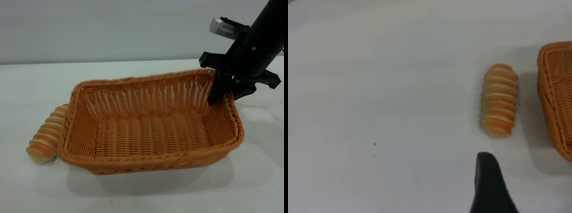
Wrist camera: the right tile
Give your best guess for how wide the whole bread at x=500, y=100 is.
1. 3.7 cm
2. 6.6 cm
2. 6.6 cm
